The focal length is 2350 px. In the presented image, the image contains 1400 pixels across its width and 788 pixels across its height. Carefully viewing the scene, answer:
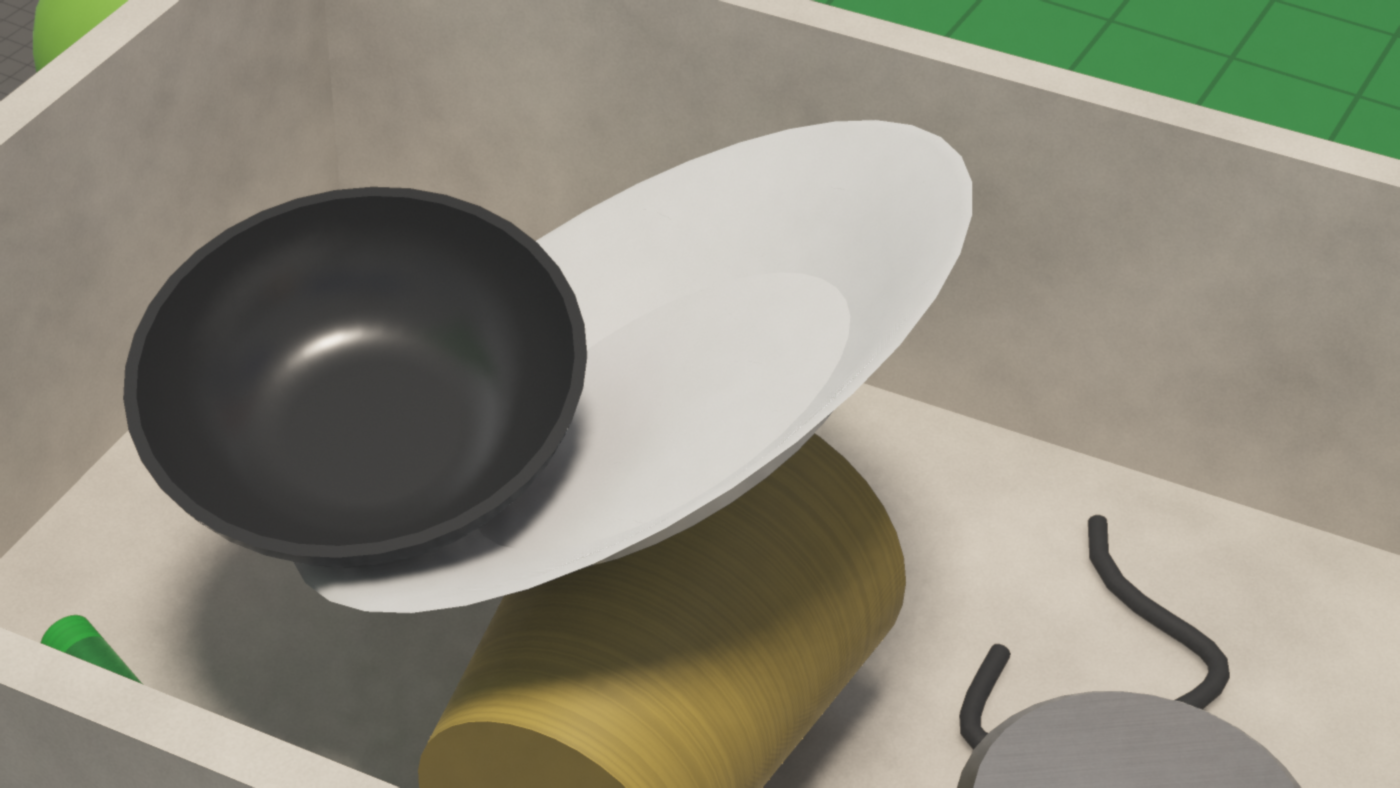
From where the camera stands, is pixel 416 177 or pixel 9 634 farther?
pixel 416 177

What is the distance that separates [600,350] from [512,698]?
0.391 feet

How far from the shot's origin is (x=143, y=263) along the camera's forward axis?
0.655 m

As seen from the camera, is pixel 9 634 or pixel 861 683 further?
pixel 861 683

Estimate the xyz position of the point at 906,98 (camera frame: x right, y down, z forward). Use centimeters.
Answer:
(5.6, -8.0, 63.4)

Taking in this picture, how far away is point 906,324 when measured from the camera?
483 millimetres

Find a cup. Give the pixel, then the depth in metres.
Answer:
(683, 646), 0.513 metres

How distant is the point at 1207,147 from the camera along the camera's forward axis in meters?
0.602

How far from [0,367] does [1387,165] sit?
14.09 inches

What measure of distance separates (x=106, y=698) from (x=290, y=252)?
6.24 inches

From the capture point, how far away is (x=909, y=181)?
1.804ft

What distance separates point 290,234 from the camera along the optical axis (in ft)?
1.871

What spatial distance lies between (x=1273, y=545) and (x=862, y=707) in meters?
0.134

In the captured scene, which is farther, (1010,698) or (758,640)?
(1010,698)

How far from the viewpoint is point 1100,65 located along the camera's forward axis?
84.4cm

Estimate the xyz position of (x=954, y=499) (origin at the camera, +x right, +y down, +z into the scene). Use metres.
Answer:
(0.072, 0.030, 0.665)

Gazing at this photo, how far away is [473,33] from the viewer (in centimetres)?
68.6

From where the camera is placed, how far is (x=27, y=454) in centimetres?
63.1
